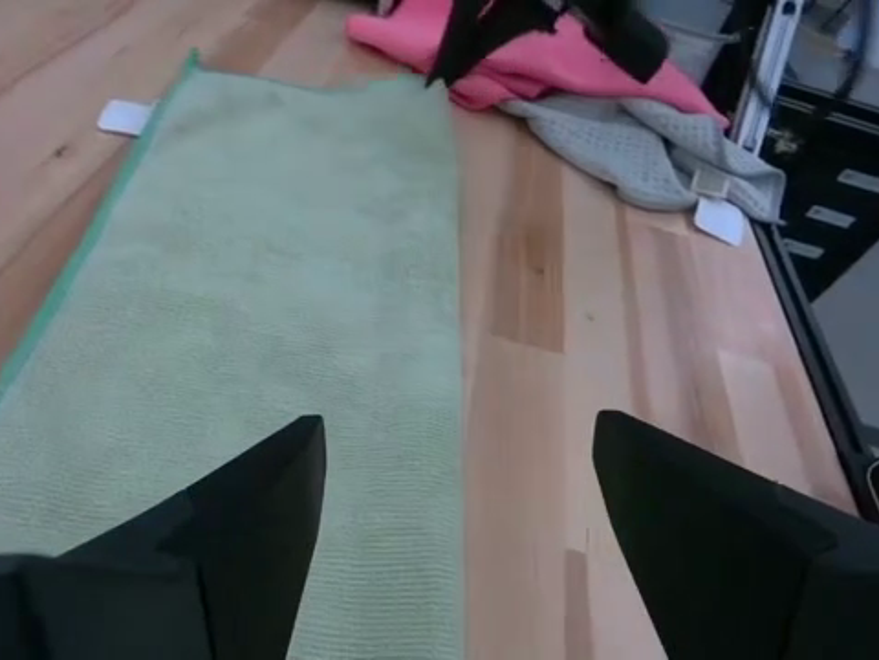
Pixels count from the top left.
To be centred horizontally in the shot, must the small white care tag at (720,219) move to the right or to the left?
left

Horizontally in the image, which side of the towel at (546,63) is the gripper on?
left

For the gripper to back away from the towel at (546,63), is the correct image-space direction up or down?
down

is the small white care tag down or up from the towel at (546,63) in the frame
down

